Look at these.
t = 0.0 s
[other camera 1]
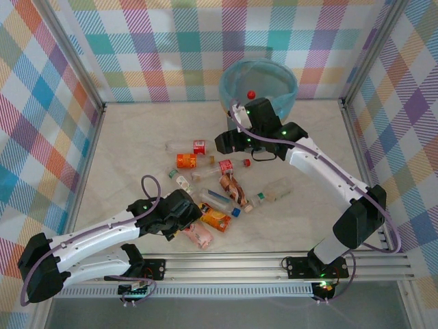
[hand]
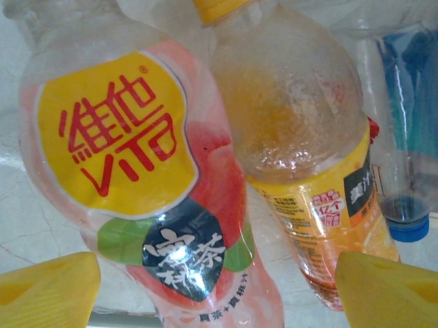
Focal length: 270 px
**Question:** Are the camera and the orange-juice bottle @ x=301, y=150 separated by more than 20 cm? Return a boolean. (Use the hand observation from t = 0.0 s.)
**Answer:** False

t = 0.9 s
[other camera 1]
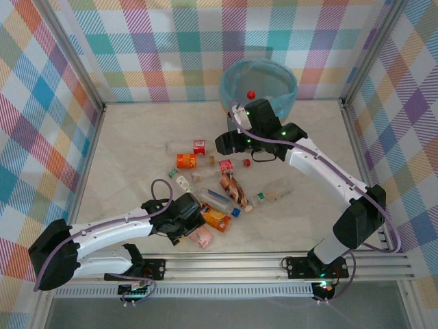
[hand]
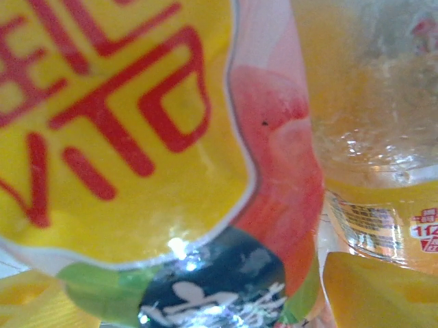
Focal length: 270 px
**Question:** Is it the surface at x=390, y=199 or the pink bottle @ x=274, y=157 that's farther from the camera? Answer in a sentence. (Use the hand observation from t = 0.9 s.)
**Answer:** From the camera's viewpoint, the farther of the surface at x=390, y=199 and the pink bottle @ x=274, y=157 is the surface at x=390, y=199.

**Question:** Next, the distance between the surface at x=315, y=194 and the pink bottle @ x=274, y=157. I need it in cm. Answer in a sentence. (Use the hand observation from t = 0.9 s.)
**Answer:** Going straight from the surface at x=315, y=194 to the pink bottle @ x=274, y=157 covers 1.5 cm.

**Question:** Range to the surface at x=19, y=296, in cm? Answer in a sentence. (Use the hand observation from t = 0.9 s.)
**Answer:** Looking through the camera, the surface at x=19, y=296 is about 6.8 cm away.

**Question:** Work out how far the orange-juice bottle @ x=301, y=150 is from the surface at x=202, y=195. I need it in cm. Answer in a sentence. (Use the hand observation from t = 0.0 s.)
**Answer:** The straight-line distance between the orange-juice bottle @ x=301, y=150 and the surface at x=202, y=195 is 4.7 cm.

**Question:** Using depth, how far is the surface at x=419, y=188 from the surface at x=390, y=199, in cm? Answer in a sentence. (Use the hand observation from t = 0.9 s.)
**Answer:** The actual distance between the surface at x=419, y=188 and the surface at x=390, y=199 is close to 0.7 cm.

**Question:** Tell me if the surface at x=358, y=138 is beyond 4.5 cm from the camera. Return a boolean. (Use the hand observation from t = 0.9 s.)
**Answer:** True

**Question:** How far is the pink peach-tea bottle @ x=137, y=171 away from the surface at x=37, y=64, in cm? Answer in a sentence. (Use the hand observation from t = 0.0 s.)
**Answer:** As the crow flies, the pink peach-tea bottle @ x=137, y=171 to the surface at x=37, y=64 is 3.9 cm.

